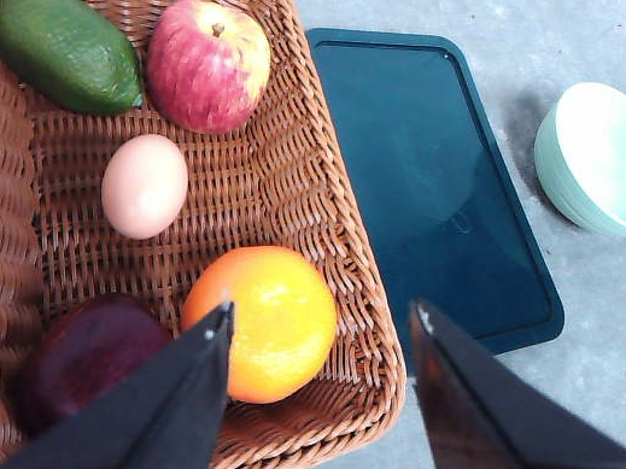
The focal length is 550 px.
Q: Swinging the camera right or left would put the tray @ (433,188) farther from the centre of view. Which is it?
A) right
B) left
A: B
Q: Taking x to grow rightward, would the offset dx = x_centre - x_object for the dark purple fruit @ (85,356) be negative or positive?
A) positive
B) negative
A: A
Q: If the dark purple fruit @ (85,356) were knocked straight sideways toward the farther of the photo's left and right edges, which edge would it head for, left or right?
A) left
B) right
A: B
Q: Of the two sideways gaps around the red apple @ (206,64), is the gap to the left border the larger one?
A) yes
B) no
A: B
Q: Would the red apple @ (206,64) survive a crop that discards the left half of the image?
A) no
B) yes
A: A
